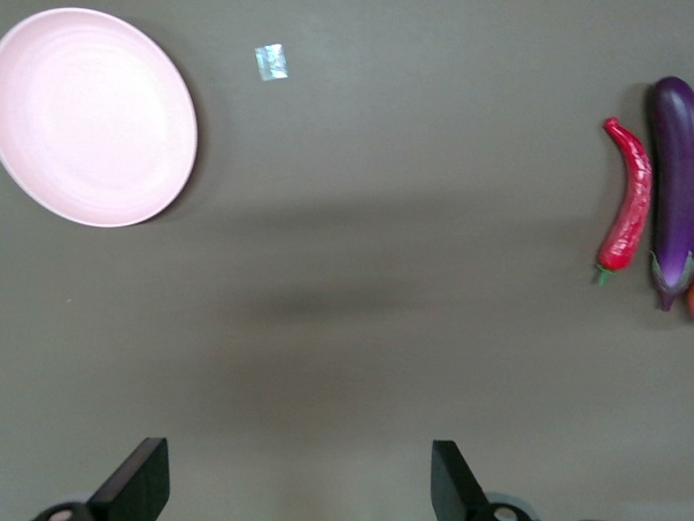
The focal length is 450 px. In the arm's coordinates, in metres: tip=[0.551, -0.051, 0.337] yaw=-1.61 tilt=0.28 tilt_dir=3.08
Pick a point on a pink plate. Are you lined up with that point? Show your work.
Pink plate: pixel (90, 117)
Where the gripper would land: (320, 226)
Gap right in the image ~ -0.226 m
Gap up in the image ~ 0.117 m
Image right, in the arm's axes = (cos(yaw), sin(yaw)) = (cos(-1.61), sin(-1.61)) = (-0.039, -0.999)
Image up, in the arm's axes = (-sin(yaw), cos(yaw)) = (0.999, -0.039)
Move = gap right * image right + gap up * image up = -0.226 * (-0.039, -0.999) + 0.117 * (0.999, -0.039) = (0.126, 0.221) m
Goal = tip + move = (0.551, -0.051) + (0.126, 0.221) = (0.677, 0.170) m
Length of the move = sqrt(0.126**2 + 0.221**2) = 0.254 m
Lined up (within 0.02 m)? 0.254 >= 0.02, so no
